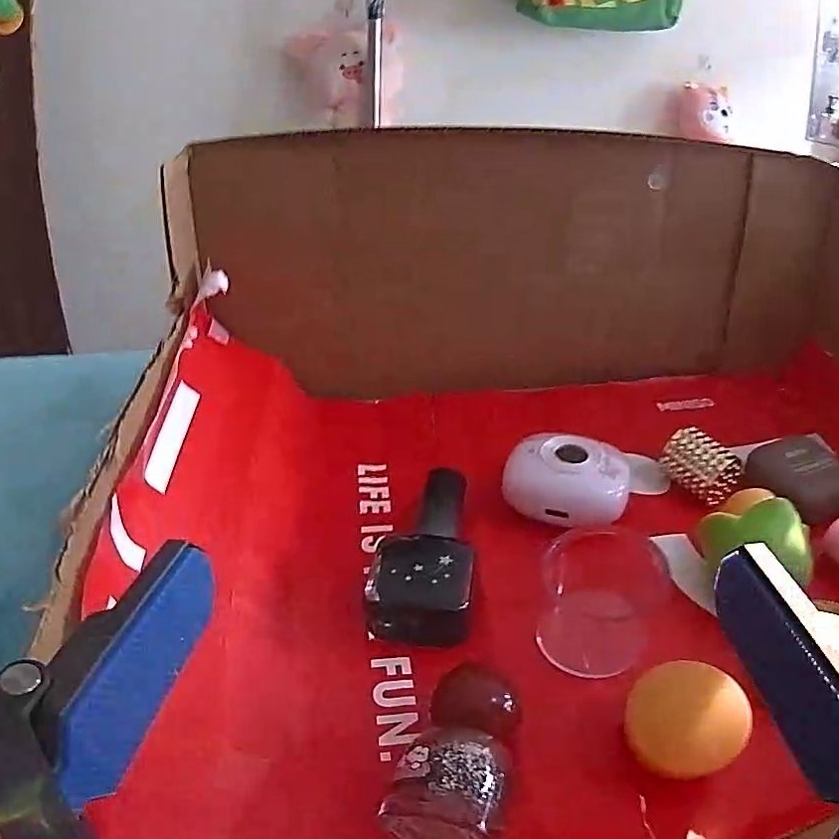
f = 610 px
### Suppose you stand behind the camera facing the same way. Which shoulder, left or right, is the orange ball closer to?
right

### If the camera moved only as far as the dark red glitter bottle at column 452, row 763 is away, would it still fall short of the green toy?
yes

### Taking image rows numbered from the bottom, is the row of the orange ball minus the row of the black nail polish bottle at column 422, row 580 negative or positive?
negative

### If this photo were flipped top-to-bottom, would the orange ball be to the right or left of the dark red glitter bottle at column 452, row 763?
right

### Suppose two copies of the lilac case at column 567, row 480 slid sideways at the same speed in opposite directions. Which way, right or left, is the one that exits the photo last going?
left

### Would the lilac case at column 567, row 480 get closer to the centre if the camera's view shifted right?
yes

